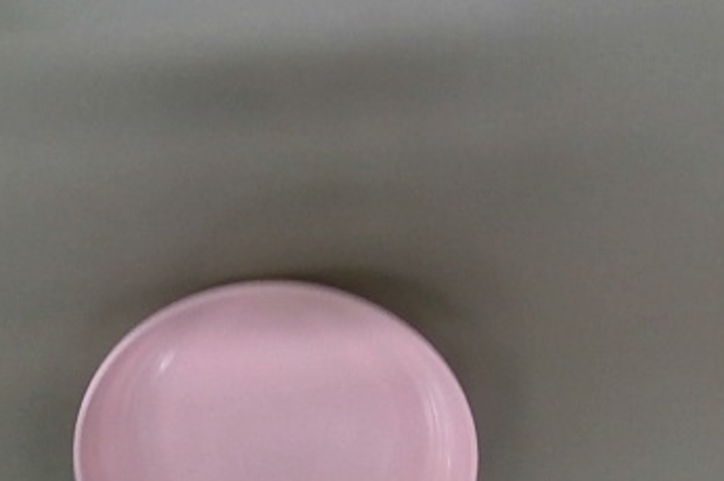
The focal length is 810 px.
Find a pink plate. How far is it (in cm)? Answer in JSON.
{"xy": [275, 444], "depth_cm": 41.8}
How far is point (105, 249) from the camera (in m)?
0.38
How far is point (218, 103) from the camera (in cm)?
36.0
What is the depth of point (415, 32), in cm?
35.0
